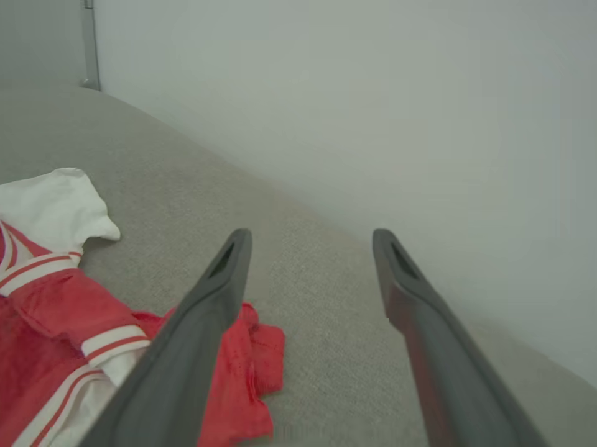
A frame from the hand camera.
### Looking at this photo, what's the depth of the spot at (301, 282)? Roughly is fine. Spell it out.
thirty-four centimetres

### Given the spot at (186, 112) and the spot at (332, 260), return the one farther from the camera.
the spot at (186, 112)

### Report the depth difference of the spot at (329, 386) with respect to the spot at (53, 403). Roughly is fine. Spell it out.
eight centimetres

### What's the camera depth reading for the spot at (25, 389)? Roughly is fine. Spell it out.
eighteen centimetres

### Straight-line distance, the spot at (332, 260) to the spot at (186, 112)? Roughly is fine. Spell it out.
sixty-one centimetres

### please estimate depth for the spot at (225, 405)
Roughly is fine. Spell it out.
nineteen centimetres

